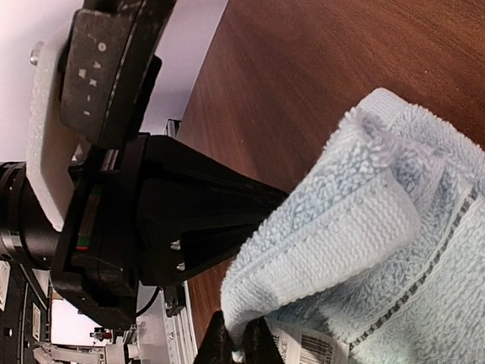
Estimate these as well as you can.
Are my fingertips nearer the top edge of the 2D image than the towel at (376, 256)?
No.
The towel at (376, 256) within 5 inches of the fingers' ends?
Yes.
